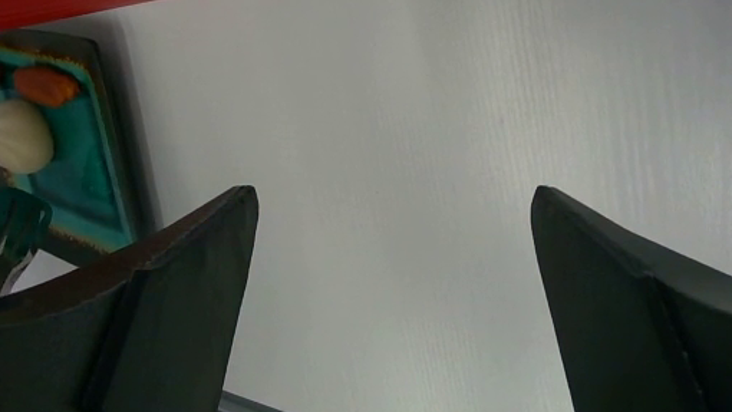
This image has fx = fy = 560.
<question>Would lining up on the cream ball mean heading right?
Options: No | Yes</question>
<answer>No</answer>
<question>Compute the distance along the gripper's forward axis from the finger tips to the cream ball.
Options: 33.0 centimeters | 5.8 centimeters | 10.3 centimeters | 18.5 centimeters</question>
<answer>18.5 centimeters</answer>
